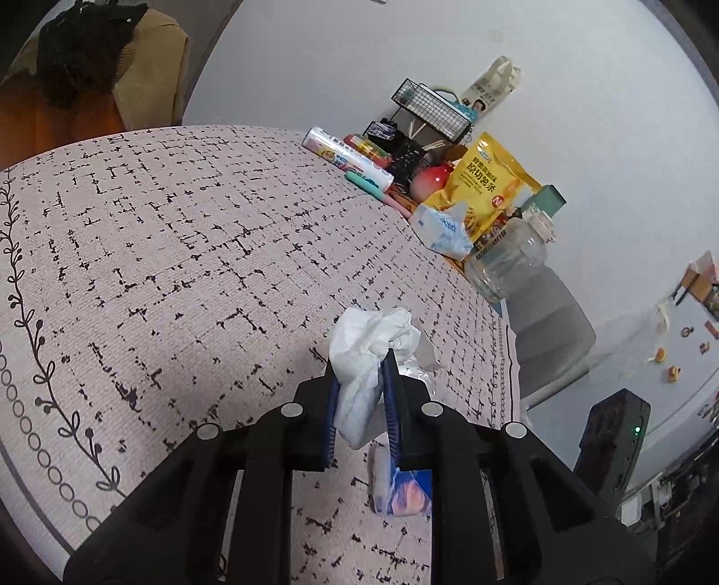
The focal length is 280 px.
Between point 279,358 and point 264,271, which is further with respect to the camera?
point 264,271

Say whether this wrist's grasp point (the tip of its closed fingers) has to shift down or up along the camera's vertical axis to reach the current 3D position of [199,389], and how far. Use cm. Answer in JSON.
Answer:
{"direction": "down", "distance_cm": 2.7}

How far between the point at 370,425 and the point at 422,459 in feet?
0.136

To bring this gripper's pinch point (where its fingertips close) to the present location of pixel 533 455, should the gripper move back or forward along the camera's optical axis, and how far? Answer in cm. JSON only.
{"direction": "back", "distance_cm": 8.1}

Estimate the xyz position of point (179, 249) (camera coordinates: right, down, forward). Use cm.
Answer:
(-14.9, -3.3, 19.4)

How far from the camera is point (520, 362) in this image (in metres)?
0.733

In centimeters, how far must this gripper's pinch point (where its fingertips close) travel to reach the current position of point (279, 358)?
8.8

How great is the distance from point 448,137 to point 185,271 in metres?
0.829

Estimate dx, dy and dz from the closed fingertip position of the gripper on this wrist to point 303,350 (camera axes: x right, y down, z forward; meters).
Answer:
(-0.044, 0.014, 0.081)

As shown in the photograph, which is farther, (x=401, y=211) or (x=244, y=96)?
(x=244, y=96)

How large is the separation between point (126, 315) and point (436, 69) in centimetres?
111.6

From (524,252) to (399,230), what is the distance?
27.4cm

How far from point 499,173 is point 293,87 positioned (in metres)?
0.953

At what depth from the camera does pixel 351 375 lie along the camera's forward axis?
10.1 cm

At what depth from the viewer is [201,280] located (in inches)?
7.56

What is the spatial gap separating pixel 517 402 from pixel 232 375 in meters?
0.427

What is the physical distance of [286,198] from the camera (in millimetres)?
341

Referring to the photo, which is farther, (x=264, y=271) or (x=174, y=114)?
(x=174, y=114)

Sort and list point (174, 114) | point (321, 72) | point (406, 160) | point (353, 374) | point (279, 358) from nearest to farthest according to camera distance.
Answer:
1. point (353, 374)
2. point (279, 358)
3. point (174, 114)
4. point (406, 160)
5. point (321, 72)

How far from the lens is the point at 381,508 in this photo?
0.140m

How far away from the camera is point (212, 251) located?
215 mm

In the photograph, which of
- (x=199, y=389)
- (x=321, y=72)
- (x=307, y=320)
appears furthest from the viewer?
(x=321, y=72)

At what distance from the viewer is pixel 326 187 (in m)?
0.430

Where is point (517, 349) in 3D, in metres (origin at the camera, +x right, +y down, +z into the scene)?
(0.521, 0.198, 0.787)

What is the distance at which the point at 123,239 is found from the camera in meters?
0.161

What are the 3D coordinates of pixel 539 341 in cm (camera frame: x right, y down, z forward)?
(57.4, 16.6, 73.0)

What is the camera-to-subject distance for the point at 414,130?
75.6cm
